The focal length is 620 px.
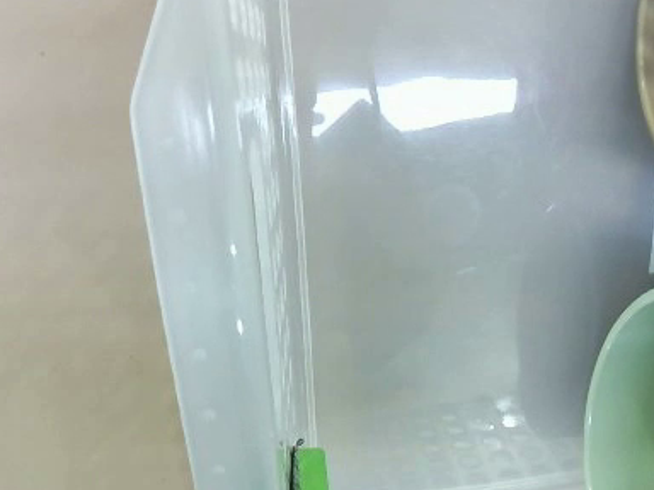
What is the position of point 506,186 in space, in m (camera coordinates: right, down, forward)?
(0.057, -0.019, 0.191)

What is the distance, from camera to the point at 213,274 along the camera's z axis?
0.081 meters

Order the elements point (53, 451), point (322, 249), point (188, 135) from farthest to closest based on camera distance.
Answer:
point (53, 451), point (322, 249), point (188, 135)

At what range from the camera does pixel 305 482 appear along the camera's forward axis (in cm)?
11.6

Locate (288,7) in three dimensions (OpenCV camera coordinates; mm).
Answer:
(-9, -61, 151)

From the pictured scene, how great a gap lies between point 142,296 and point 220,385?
0.346 ft

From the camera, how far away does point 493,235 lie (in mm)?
175

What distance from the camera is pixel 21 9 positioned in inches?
5.99

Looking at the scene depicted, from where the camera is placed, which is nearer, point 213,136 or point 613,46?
point 213,136

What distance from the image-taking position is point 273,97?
0.157m

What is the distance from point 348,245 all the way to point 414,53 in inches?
2.43

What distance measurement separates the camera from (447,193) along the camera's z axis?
18.9cm

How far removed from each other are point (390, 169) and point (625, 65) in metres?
0.089

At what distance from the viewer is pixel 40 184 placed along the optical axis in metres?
0.168

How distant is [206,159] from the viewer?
7.9 cm

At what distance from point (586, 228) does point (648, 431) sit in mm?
66

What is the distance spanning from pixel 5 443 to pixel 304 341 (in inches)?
4.73

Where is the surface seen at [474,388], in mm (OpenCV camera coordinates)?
(47, 44, 186)

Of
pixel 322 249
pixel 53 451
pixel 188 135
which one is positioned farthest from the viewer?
pixel 53 451

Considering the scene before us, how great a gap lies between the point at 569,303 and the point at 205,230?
0.133m

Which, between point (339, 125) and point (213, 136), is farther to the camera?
point (339, 125)

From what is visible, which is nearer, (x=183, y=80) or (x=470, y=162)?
(x=183, y=80)

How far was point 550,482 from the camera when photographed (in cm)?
19.9
